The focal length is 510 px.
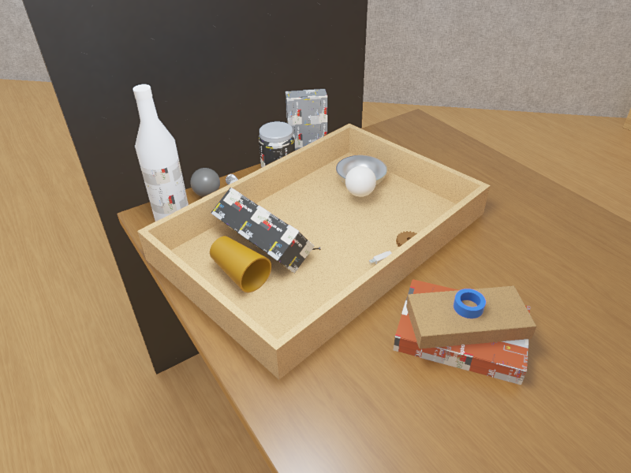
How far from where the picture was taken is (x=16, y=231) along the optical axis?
101.75 inches

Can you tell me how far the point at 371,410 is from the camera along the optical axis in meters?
0.767

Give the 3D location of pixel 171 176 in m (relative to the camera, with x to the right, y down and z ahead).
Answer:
(-0.289, -0.121, 1.033)

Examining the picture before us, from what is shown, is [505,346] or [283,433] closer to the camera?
[283,433]

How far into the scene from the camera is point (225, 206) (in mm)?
1033

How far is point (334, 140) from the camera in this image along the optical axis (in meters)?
1.270

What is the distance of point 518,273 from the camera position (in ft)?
3.231

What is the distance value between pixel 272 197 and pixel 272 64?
51.1cm

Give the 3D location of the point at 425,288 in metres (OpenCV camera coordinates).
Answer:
(0.194, 0.093, 0.908)

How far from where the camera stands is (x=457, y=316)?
81.7 centimetres

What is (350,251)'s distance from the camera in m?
1.038

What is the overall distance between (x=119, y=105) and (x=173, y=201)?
0.406m

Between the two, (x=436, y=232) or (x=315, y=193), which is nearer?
(x=436, y=232)

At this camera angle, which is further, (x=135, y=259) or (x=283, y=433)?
(x=135, y=259)

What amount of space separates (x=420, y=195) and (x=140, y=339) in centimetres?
137.1

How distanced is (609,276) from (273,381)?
66.4 cm

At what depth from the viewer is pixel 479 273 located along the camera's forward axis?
38.89 inches

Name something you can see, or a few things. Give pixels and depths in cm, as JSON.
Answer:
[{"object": "box", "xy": [307, 115], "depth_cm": 122.4}, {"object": "ball", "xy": [360, 181], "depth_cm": 109.2}, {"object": "cup", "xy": [238, 262], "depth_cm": 91.9}]
